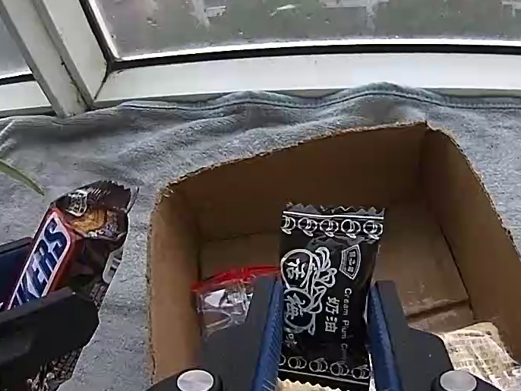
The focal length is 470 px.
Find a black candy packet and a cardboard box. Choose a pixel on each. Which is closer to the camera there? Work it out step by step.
Black candy packet: pixel (326, 244), depth ≈ 12.3 cm
Cardboard box: pixel (369, 169), depth ≈ 27.7 cm
Depths: 12.3 < 27.7
Closer: black candy packet
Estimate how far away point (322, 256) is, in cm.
12.2
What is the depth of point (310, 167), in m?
0.269
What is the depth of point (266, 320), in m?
0.099
